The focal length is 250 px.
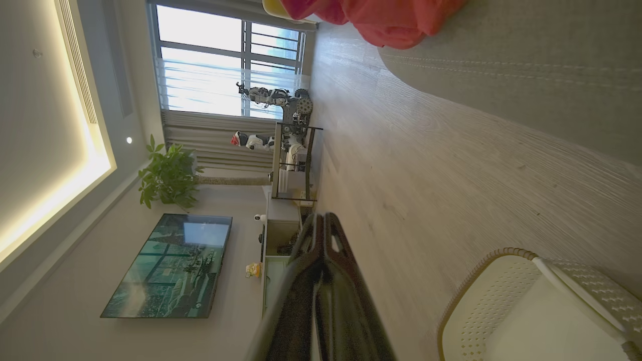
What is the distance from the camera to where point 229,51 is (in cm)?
353.4

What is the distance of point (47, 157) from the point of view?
7.851ft

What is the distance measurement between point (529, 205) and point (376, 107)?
863mm

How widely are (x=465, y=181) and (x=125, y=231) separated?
132.39 inches

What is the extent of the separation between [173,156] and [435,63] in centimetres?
379.1

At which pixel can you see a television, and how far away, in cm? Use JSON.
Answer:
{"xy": [168, 265], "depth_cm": 239.5}

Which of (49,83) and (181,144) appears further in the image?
(181,144)

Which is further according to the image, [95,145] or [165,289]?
[95,145]

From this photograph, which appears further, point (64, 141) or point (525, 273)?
point (64, 141)

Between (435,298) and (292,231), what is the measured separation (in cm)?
189.8

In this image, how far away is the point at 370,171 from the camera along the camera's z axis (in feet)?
4.14

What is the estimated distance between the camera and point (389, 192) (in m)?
1.05

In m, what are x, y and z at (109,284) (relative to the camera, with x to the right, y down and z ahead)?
(-1.904, 0.943, 2.198)

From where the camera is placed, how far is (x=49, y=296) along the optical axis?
205.7 cm

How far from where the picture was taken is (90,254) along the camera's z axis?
2445 millimetres

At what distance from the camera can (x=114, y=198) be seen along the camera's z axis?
309.5 centimetres

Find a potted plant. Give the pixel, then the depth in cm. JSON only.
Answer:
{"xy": [168, 176], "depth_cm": 338.2}

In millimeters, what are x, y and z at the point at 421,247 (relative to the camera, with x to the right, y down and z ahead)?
(328, 220, 810)

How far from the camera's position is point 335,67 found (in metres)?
2.11
